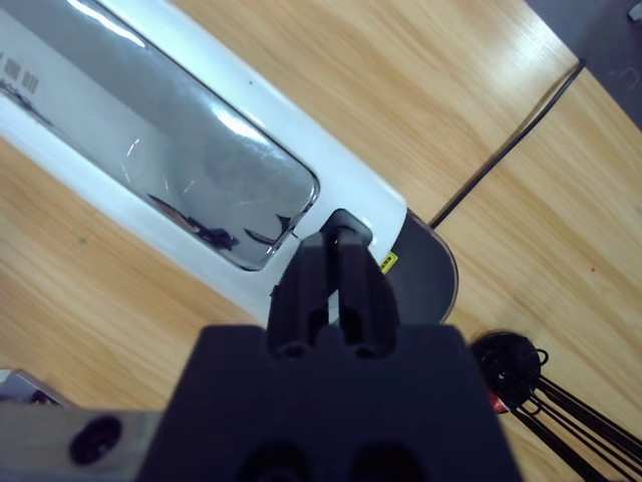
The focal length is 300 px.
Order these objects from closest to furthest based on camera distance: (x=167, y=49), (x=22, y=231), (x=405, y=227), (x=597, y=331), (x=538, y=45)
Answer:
1. (x=167, y=49)
2. (x=405, y=227)
3. (x=22, y=231)
4. (x=538, y=45)
5. (x=597, y=331)

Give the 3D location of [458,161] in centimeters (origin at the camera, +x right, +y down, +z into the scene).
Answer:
(15.2, -10.9, 34.8)

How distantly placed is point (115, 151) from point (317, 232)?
3.25 inches

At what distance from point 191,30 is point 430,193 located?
288mm

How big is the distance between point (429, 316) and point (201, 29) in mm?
192

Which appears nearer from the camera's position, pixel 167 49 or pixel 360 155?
pixel 167 49

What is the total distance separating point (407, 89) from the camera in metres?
0.333

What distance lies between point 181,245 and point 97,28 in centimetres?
8.6

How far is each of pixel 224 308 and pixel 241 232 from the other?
0.815ft

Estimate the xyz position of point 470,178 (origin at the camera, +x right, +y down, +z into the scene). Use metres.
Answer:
(0.168, -0.090, 0.352)

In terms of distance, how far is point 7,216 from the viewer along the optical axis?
1.007 ft

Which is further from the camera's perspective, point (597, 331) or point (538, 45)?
point (597, 331)

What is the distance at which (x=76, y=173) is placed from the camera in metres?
0.121

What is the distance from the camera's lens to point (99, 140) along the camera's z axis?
11.2 cm

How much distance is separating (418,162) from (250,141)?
0.888 feet

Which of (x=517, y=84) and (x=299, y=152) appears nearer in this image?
(x=299, y=152)

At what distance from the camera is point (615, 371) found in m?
0.405

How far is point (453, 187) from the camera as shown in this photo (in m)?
0.351

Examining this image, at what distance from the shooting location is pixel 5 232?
30.8 centimetres

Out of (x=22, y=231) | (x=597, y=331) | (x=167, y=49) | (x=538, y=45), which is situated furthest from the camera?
(x=597, y=331)

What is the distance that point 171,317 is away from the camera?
0.337 m

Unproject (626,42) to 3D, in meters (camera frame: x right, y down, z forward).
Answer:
(1.178, -0.841, 1.100)

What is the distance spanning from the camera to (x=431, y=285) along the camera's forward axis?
7.31 inches
